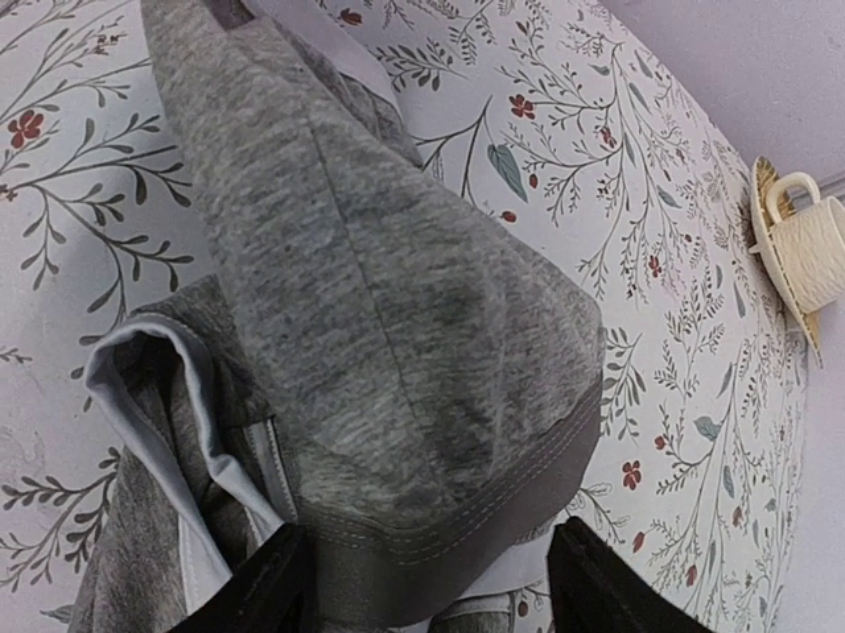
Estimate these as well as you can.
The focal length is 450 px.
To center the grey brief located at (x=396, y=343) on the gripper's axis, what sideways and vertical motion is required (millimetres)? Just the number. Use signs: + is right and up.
[-7, 46]
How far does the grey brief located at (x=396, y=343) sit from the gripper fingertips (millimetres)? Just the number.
48
